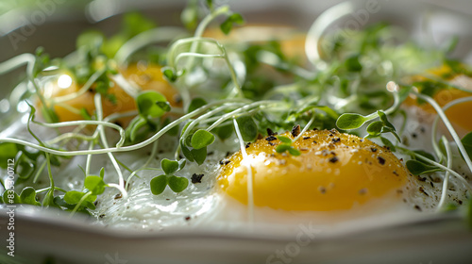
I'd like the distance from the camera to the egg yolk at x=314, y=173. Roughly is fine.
Approximately 14 cm.

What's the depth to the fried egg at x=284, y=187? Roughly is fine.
Approximately 14 cm.

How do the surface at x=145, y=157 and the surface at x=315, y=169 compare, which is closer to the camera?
The surface at x=315, y=169.

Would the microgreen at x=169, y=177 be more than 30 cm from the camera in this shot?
Nope.

